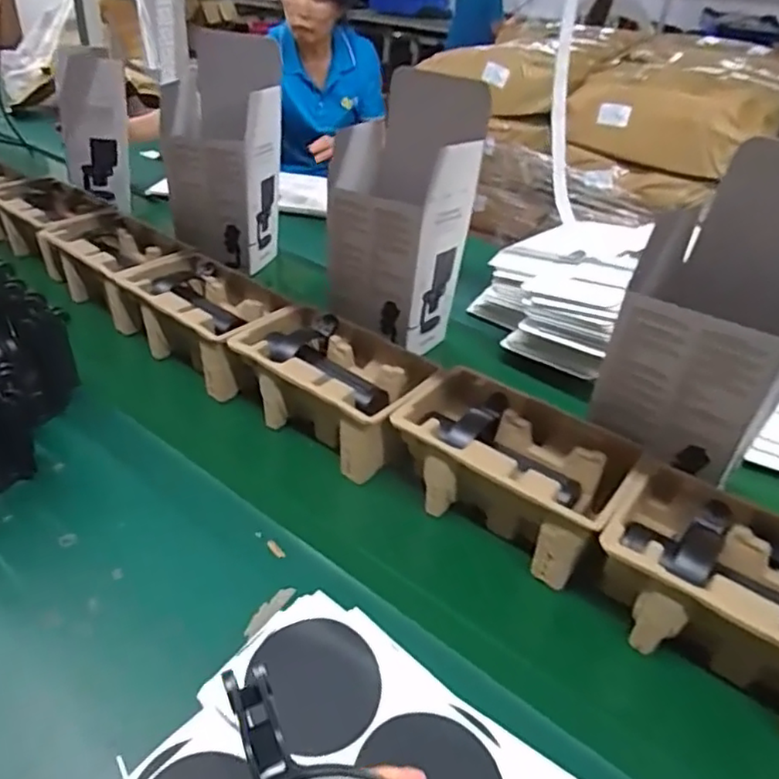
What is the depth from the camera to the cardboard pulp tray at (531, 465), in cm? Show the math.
Edge pixels: (396, 408), (601, 530)
Actual size parallel to the image plane ≈ 25.1 cm
Apparent size = √((601 - 396)² + (530 - 408)²) = 239 px
Focal length ≈ 620 px
Distance from the camera = focal length × actual size / apparent size = 620 × 25.1 / 239 = 65.1 cm
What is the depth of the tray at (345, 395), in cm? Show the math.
Edge pixels: (228, 347), (396, 433)
Actual size parallel to the image plane ≈ 23.0 cm
Apparent size = √((396 - 228)² + (433 - 347)²) = 189 px
Distance from the camera = focal length × actual size / apparent size = 620 × 23.0 / 189 = 75.4 cm
